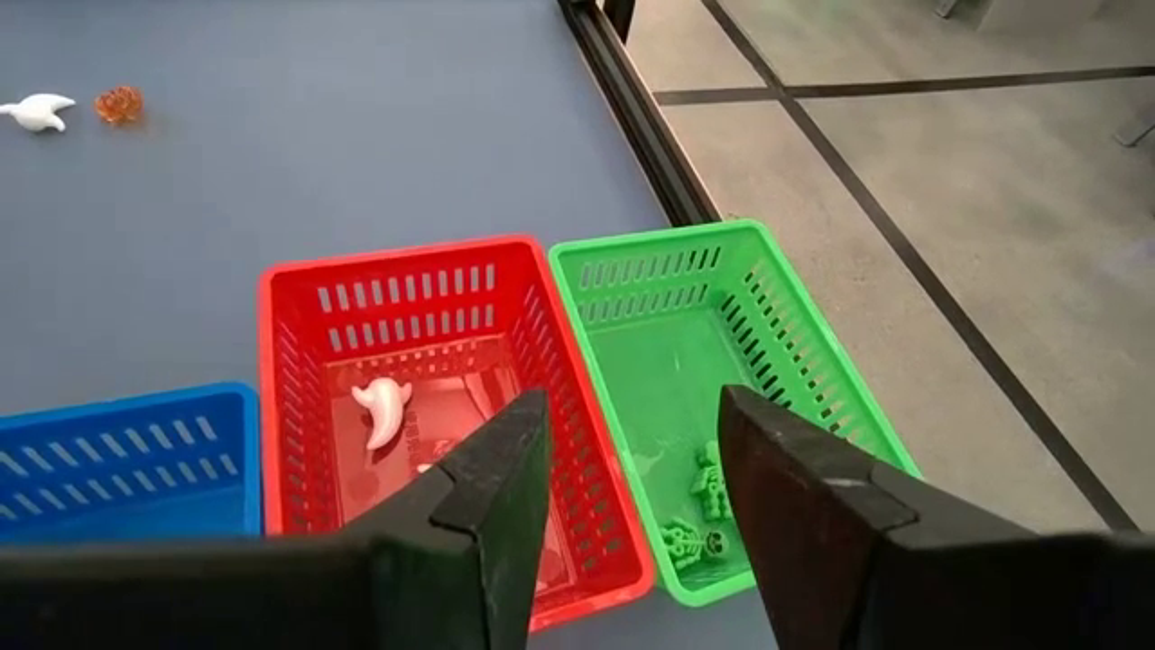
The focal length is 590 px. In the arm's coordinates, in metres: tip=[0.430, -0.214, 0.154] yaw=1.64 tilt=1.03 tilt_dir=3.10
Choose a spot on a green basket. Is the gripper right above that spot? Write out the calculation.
Green basket: at (724, 343)
Spot straight below the gripper: (533, 610)
Gap right in the image ≈ 0.094 m
Gap up in the image ≈ 0.132 m
Image right, in the arm's axes = (cos(yaw), sin(yaw)) = (cos(1.64), sin(1.64)) = (-0.069, 0.998)
Image up, in the arm's axes = (-sin(yaw), cos(yaw)) = (-0.998, -0.069)
Move = gap right × image right + gap up × image up = 0.094 × (-0.069, 0.998) + 0.132 × (-0.998, -0.069) = (-0.138, 0.085) m
Target = tip + move = (0.430, -0.214) + (-0.138, 0.085) = (0.292, -0.129) m
Distance to move = √((-0.138)² + 0.085²) = 0.162 m
Lined up (within 0.02 m)? 0.162 ≥ 0.02, so no
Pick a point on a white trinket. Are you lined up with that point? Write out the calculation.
White trinket: at (376, 407)
Spot straight below the gripper: (533, 610)
Gap right in the image ≈ -0.072 m
Gap up in the image ≈ 0.074 m
Image right, in the arm's axes = (cos(yaw), sin(yaw)) = (cos(1.64), sin(1.64)) = (-0.069, 0.998)
Image up, in the arm's axes = (-sin(yaw), cos(yaw)) = (-0.998, -0.069)
Move = gap right × image right + gap up × image up = -0.072 × (-0.069, 0.998) + 0.074 × (-0.998, -0.069) = (-0.069, -0.077) m
Target = tip + move = (0.430, -0.214) + (-0.069, -0.077) = (0.361, -0.291) m
Distance to move = √((-0.069)² + (-0.077)²) = 0.103 m
Lined up (within 0.02 m)? 0.103 ≥ 0.02, so no
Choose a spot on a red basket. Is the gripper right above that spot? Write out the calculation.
Red basket: at (434, 416)
Spot straight below the gripper: (533, 610)
Gap right in the image ≈ -0.049 m
Gap up in the image ≈ 0.078 m
Image right, in the arm's axes = (cos(yaw), sin(yaw)) = (cos(1.64), sin(1.64)) = (-0.069, 0.998)
Image up, in the arm's axes = (-sin(yaw), cos(yaw)) = (-0.998, -0.069)
Move = gap right × image right + gap up × image up = -0.049 × (-0.069, 0.998) + 0.078 × (-0.998, -0.069) = (-0.074, -0.054) m
Target = tip + move = (0.430, -0.214) + (-0.074, -0.054) = (0.356, -0.268) m
Distance to move = √((-0.074)² + (-0.054)²) = 0.092 m
Lined up (within 0.02 m)? 0.092 ≥ 0.02, so no
